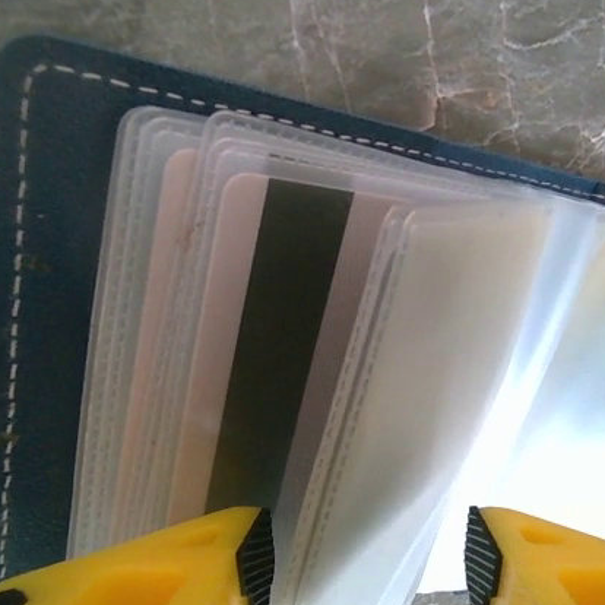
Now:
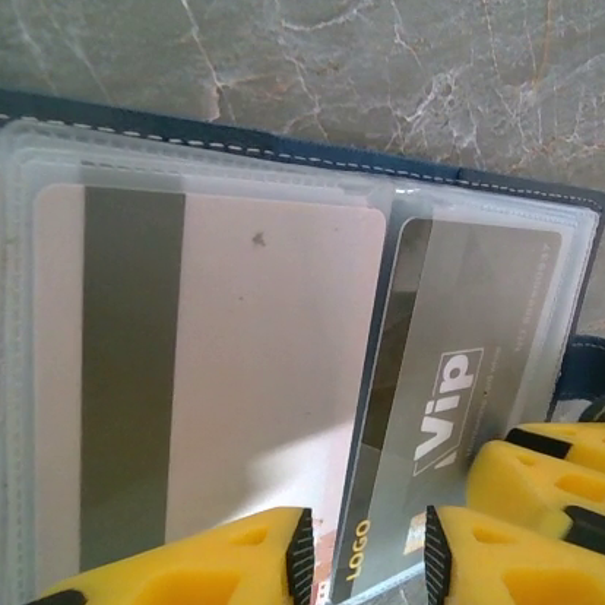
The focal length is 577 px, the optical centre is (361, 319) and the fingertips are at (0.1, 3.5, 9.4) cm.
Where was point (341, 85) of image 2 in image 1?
[541, 103]
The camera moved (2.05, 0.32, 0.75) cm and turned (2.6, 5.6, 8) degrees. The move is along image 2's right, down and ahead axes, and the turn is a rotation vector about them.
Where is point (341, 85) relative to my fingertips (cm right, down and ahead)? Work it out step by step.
In image 1: (541, 103)
Lens distortion: small
Corrected for the turn = (541, 103) rotated by (-2.6, -5.6, -8) degrees = (450, 119)
Disparity in x = 450 - 341 = 109 px
Pixels from centre = 450 - 361 = 89 px
Depth = (focal length · move right - pixels from centre · move ahead) / disparity = (577 · 2.05 - 89 · 0.75) / 109 = (1182.85 - 66.75) / 109 = 1116.1 / 109 = 10.2 cm
Right of the camera = (x - centre x) · depth / focal length = (341 - 361) · 10.2 / 577 = -0.4 cm
Down from the camera = (y - centre y) · depth / focal length = (85 - 319) · 10.2 / 577 = -4.1 cm
From the fingertips = (right, down, depth) - fingertips = (-0.4, -4.1, 10.2) - (0.1, 3.5, 9.4) = (-0.5, -7.6, 0.8) cm
Is that point where the fingertips would close? no
